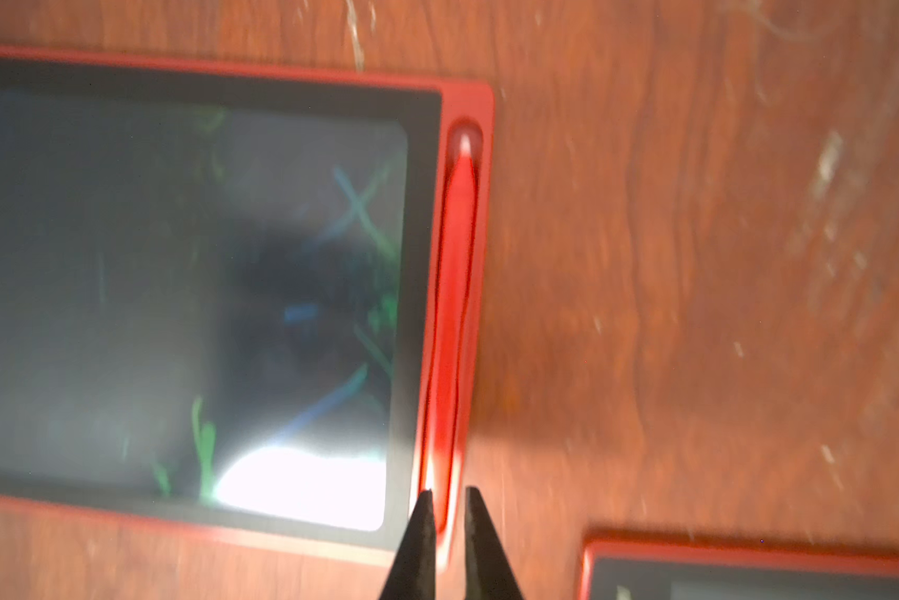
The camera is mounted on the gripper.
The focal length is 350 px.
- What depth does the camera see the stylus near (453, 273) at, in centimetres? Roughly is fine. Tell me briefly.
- Its depth is about 11 cm.
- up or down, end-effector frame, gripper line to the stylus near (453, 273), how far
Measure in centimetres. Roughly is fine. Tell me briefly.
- Jog 5 cm up.
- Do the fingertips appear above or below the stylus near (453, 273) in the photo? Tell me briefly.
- The fingertips appear below the stylus near (453, 273) in the photo.
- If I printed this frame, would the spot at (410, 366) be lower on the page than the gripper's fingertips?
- No.
